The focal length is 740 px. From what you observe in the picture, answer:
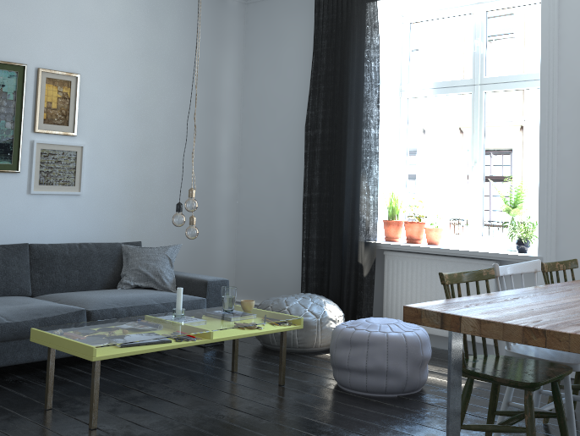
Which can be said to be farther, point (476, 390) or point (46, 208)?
point (46, 208)

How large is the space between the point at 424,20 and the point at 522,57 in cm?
102

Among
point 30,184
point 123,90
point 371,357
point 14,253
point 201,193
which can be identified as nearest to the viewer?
point 371,357

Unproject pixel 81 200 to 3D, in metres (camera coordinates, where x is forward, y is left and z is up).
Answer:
(6.06, 1.67, 0.15)

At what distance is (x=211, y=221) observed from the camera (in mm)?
7028

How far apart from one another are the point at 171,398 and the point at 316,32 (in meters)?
3.44

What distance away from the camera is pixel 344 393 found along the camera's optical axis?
4.42 m

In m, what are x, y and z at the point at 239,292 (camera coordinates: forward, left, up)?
(7.21, 0.47, -0.70)

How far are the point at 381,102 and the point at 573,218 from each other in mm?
2037

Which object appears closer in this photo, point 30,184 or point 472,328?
point 472,328

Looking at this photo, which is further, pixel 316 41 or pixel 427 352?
pixel 316 41

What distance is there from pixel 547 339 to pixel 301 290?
13.2 feet

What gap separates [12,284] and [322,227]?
2.43 meters

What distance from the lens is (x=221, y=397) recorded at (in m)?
4.26

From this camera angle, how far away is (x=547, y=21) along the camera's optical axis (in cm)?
496

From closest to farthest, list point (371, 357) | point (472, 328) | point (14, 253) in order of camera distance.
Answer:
point (472, 328), point (371, 357), point (14, 253)

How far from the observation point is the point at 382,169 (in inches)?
249

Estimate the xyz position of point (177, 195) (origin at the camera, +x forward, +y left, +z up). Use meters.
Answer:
(6.73, 1.01, 0.21)

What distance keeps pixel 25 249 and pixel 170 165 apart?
65.1 inches

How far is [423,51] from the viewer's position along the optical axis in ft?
20.7

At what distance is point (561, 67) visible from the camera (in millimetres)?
4924

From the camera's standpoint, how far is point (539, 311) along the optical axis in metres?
2.91

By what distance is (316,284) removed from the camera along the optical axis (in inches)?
249
